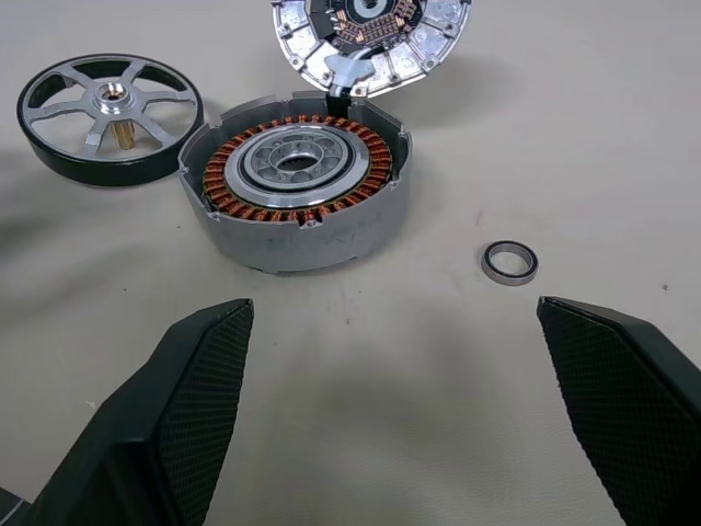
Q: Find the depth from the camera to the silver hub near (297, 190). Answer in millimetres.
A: ~167 mm
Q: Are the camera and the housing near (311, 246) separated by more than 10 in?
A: No
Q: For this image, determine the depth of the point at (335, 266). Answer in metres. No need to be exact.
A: ~0.17 m
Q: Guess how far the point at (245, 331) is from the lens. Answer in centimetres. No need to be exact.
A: ~9 cm
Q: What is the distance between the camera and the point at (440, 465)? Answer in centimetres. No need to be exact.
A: ~12 cm
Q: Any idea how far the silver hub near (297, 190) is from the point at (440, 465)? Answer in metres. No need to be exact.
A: ~0.11 m
